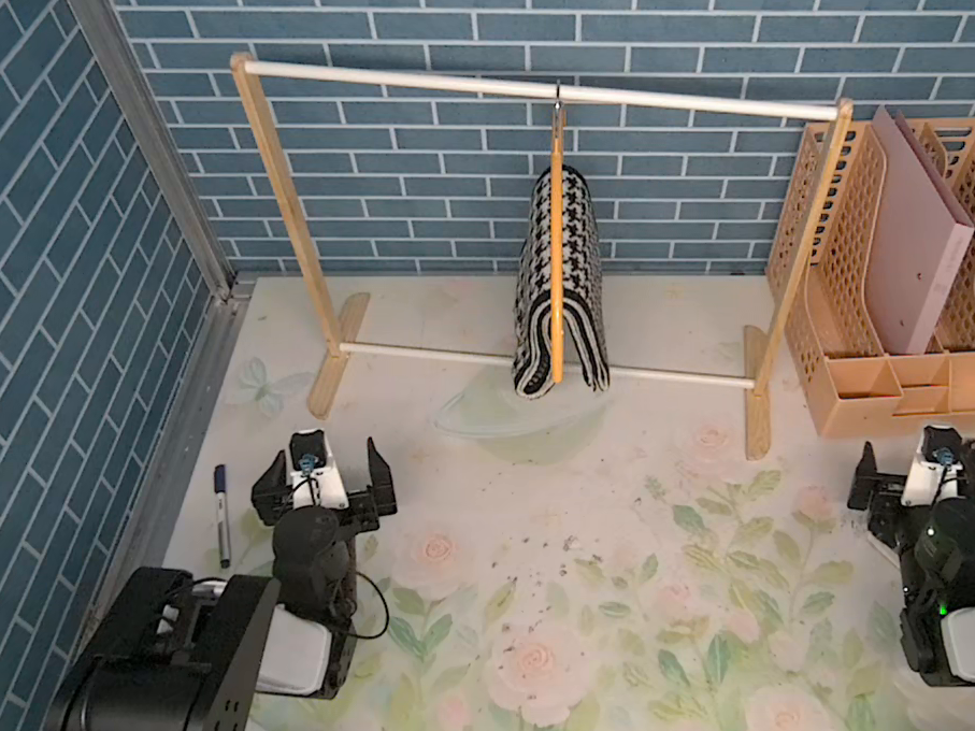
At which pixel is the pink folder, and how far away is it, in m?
(922, 233), 0.890 m
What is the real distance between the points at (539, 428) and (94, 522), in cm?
54.8
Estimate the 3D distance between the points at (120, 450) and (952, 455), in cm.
96.8
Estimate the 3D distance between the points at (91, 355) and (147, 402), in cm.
15.5
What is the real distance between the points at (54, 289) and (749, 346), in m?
0.873
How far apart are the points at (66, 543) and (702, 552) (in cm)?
73.0
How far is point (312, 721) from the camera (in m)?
0.826
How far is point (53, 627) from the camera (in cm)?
87.3
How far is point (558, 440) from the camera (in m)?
1.050
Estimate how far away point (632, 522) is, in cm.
97.6
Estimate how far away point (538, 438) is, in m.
1.047
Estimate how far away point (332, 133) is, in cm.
106.5
